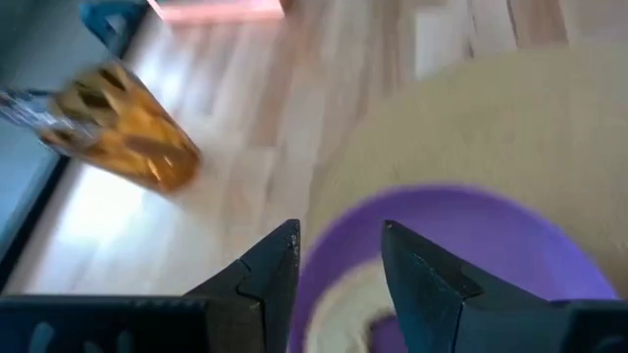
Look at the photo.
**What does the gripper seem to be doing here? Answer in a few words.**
Reaching toward the purple dish-like object

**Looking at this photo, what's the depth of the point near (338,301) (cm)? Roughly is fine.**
21 cm.

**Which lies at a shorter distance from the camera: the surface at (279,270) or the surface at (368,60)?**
The surface at (279,270).

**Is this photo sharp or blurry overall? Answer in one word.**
Blurry

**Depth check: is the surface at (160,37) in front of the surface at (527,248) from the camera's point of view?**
No.

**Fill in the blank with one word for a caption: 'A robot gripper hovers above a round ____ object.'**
Purple

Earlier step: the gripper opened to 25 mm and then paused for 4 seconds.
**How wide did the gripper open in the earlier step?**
The gripper opened to 25 mm.

